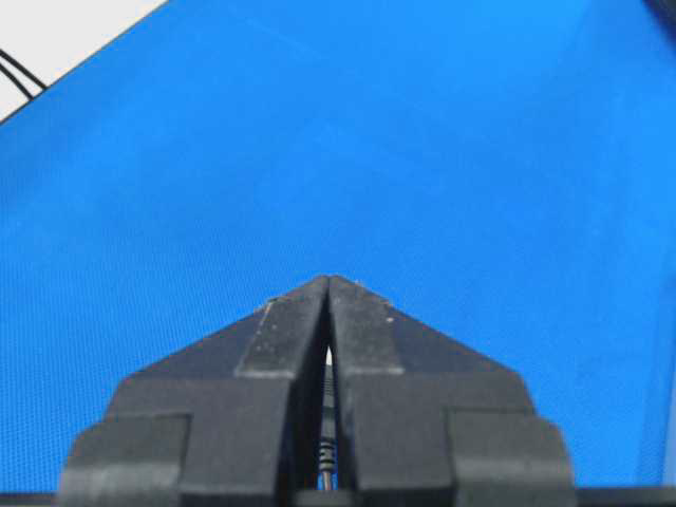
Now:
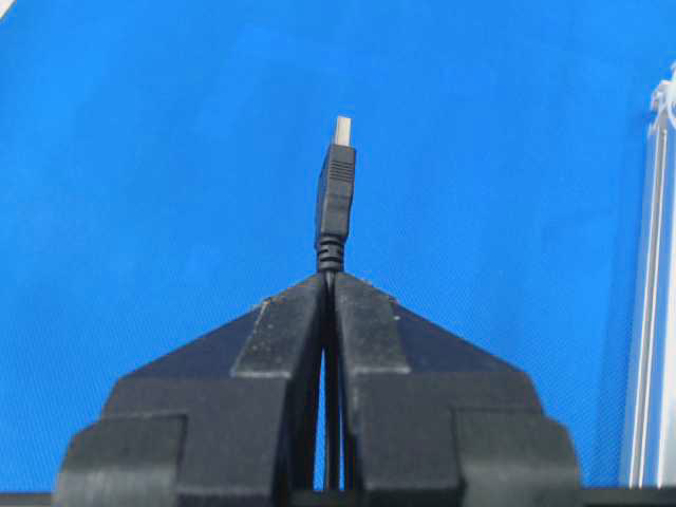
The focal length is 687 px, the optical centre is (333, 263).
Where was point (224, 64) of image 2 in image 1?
[296, 145]
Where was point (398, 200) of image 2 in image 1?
[449, 304]
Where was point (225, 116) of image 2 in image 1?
[290, 190]
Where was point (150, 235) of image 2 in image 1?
[196, 283]
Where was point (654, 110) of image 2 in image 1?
out of view
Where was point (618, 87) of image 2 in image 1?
[665, 246]
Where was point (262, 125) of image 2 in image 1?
[324, 205]
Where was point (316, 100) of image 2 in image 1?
[379, 195]
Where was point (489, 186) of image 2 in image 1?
[538, 310]
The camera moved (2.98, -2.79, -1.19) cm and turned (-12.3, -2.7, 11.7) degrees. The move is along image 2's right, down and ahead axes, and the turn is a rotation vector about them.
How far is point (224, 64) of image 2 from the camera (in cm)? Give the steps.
Match in image 1: (296, 145)
Lens distortion: small
With the camera's turn undone = (296, 145) rotated by (12.3, 2.7, -11.7) degrees = (287, -6)
Shift in y = -6 - 64 = -70 px
Pixels from centre = -6 - 263 = -269 px
Depth = (focal length * move down - pixels from centre * move ahead) / shift = (687 * (-2.79) - (-269) * (-1.19)) / (-70) = (-1916.73 - 320.11) / (-70) = -2236.84 / (-70) = 32.0 cm
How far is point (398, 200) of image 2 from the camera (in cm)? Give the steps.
Match in image 1: (449, 304)
Lens distortion: small
With the camera's turn undone = (449, 304) rotated by (12.3, 2.7, -11.7) degrees = (475, 128)
Shift in x = 475 - 398 = 77 px
Pixels from centre = 475 - 333 = 142 px
Depth = (focal length * move right - pixels from centre * move ahead) / shift = (687 * 2.98 - 142 * (-1.19)) / 77 = (2047.26 - (-168.98)) / 77 = 2216.24 / 77 = 28.8 cm
